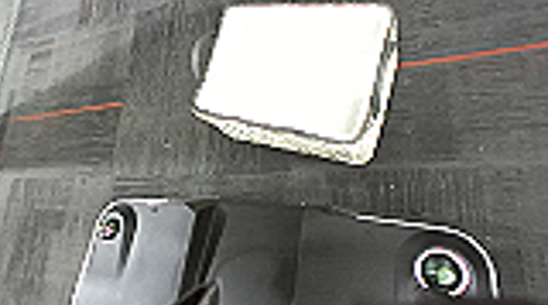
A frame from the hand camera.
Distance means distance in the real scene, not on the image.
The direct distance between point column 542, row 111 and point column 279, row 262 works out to 57.1cm.
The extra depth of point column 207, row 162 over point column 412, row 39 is 13.2cm.
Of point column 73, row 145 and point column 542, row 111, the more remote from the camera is point column 73, row 145.
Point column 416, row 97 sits 67.1cm from the camera.
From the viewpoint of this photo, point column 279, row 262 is 46.4cm away.
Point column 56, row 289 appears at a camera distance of 92.7cm.
